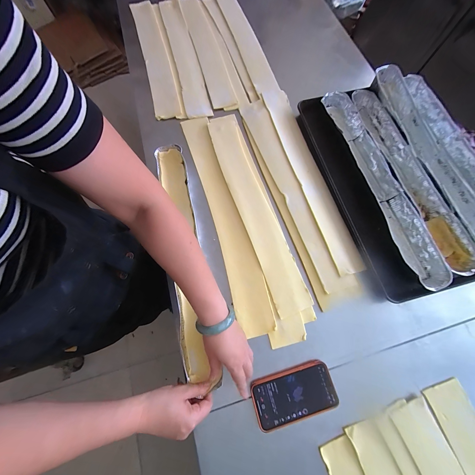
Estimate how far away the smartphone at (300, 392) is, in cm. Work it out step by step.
Edges: (254, 408), (332, 380)
Physical span parallel to the image plane: about 16.2 cm
Span in the image = sqrt((332 - 254)^2 + (408 - 380)^2) = 83 px
Focal length: about 200 px
Depth = focal length * physical span / span in the image = 200 * 16.2 / 83 = 39.0 cm
